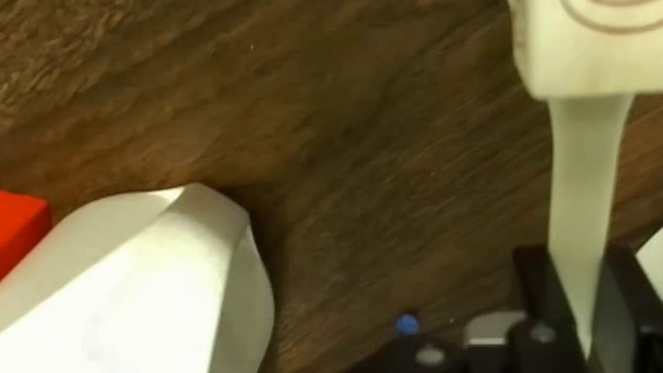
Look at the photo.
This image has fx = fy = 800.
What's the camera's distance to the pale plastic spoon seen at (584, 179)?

Around 15.6 cm.

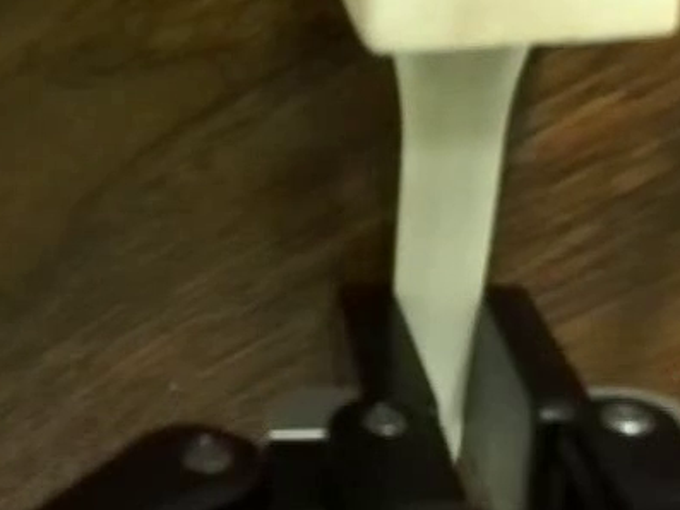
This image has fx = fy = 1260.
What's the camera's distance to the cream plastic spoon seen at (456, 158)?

Around 15.8 cm.

